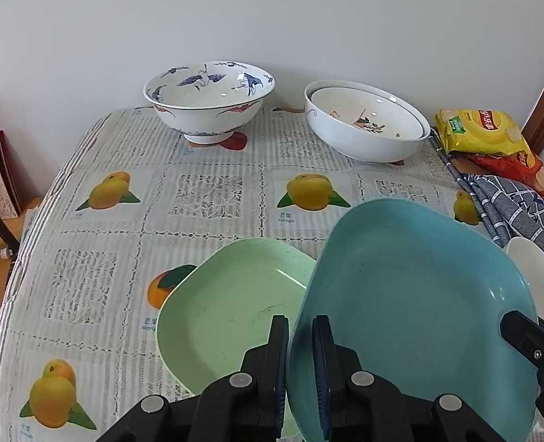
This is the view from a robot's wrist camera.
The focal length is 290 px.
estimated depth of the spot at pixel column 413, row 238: 15.5 cm.
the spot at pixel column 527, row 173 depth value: 38.3 cm.
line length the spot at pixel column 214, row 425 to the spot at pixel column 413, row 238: 14.6 cm.
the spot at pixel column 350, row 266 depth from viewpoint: 14.3 cm.
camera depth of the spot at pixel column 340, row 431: 5.8 cm.
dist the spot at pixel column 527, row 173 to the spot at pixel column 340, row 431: 59.4 cm.
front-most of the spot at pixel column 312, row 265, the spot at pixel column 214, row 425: The spot at pixel column 214, row 425.
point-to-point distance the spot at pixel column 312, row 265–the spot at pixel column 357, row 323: 10.5 cm.
